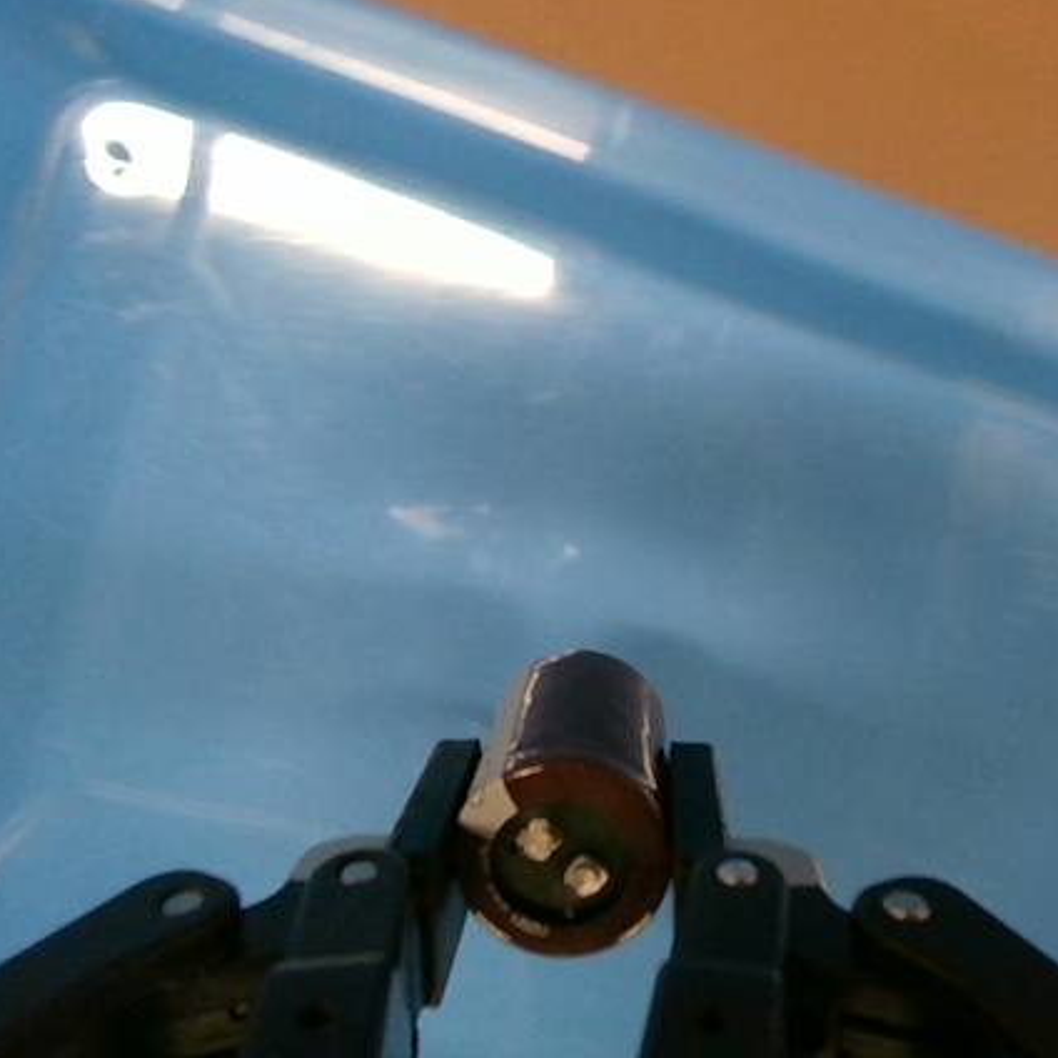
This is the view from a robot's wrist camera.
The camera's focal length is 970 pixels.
Do you know how wide the capacitor at pixel (567, 804) is? (Unit: inches) A rough figure will do. Use a full sentence. Width-wise, the capacitor at pixel (567, 804) comes in at 1 in.
Distance from the blue tray at pixel (577, 435) to the capacitor at pixel (567, 804)? (Unit: inches) A rough figure will do. Use a full sentence. The direct distance between the capacitor at pixel (567, 804) and the blue tray at pixel (577, 435) works out to 3 in.
Roughly how long would you say the capacitor at pixel (567, 804) is? (Unit: inches) A rough figure will do. Use a full sentence. Taking its longest dimension, the capacitor at pixel (567, 804) measures about 2 in.
whats closer to the camera the blue tray at pixel (577, 435) or the capacitor at pixel (567, 804)
Use a full sentence. Of the blue tray at pixel (577, 435) and the capacitor at pixel (567, 804), the one in front from the camera's view is the capacitor.
